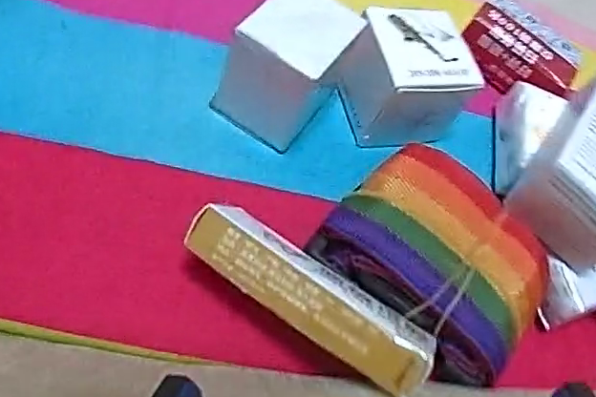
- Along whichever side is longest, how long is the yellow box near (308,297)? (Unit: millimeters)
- 79 mm
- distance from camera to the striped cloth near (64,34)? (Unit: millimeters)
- 194 mm
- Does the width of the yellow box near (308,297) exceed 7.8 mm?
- Yes
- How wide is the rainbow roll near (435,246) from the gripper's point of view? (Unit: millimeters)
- 70 mm
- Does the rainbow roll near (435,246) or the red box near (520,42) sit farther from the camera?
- The red box
